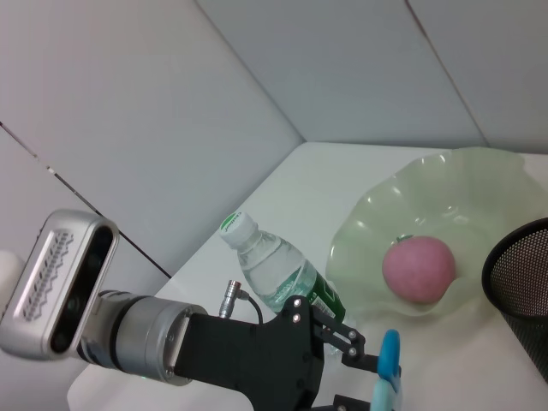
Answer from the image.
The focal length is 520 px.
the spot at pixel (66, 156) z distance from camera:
80.8 centimetres.
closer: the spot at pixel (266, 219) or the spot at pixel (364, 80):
The spot at pixel (364, 80).
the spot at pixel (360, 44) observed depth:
64.8 centimetres.
